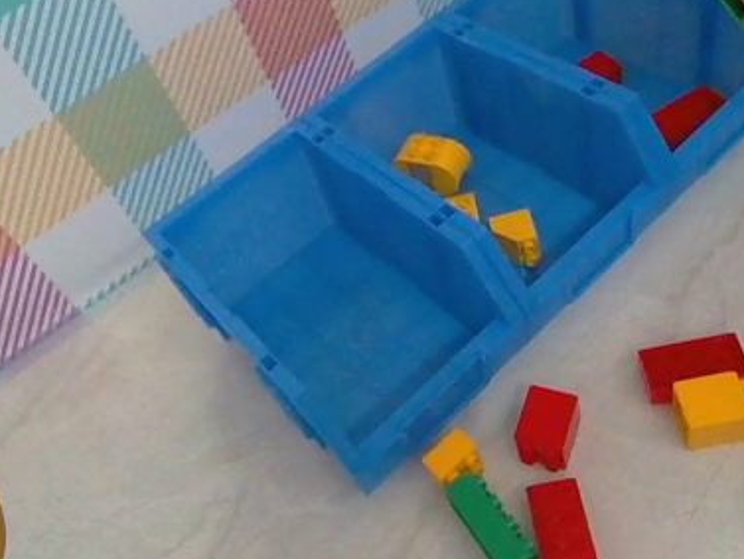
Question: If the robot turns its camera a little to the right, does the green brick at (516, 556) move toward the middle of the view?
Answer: yes

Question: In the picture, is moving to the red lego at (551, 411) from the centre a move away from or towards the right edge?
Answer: towards

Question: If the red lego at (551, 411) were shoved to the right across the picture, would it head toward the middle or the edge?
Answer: the edge

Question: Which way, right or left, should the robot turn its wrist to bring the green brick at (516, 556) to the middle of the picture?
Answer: right

